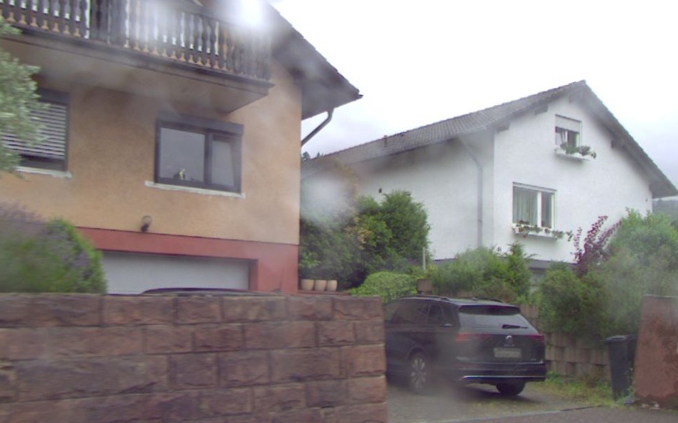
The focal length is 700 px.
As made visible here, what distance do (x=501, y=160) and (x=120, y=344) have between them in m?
18.6

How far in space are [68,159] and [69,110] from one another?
34.2 inches

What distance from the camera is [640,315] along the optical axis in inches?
393

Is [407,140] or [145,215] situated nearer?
[145,215]

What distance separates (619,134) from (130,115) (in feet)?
60.5

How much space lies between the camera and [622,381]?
10.00 meters

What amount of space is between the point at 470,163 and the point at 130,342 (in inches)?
729

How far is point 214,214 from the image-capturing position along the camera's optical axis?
14184mm

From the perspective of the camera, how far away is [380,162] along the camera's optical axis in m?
25.7

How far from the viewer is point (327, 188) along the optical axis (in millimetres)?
16802

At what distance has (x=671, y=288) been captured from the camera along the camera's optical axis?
10.3m

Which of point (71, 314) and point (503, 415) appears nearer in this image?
point (71, 314)

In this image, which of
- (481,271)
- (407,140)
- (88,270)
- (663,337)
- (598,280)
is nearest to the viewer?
(88,270)

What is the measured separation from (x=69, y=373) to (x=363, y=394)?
264cm

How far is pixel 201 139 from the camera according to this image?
689 inches

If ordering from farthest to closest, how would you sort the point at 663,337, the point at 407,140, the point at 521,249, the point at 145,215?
1. the point at 407,140
2. the point at 521,249
3. the point at 145,215
4. the point at 663,337

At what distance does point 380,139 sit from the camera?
26415 mm

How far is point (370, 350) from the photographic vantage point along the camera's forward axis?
626cm

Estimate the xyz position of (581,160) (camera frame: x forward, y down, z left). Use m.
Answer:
(24.74, -1.59, -8.04)

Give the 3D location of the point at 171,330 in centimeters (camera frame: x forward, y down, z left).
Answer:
(518, 87, 129)

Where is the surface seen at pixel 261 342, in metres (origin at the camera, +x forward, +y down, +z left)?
(5.61, 1.03, 0.64)

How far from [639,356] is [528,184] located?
553 inches

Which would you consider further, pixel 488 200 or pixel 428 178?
pixel 428 178
